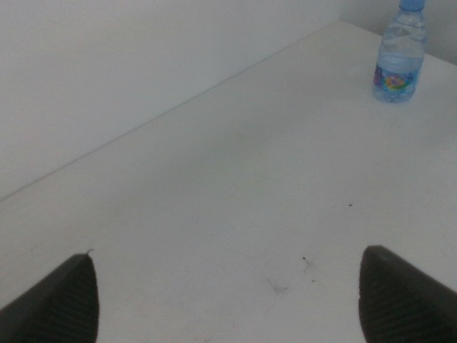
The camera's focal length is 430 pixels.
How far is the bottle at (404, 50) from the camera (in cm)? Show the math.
True size ~ 6.2 cm
Edges: (380, 46), (424, 54)
Apparent size = sqrt((424 - 380)**2 + (54 - 46)**2) = 45 px
Depth = focal length * true size / apparent size = 430 * 6.2 / 45 = 59.2 cm
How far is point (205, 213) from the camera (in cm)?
57.0
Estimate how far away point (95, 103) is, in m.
0.640
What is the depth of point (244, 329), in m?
0.457
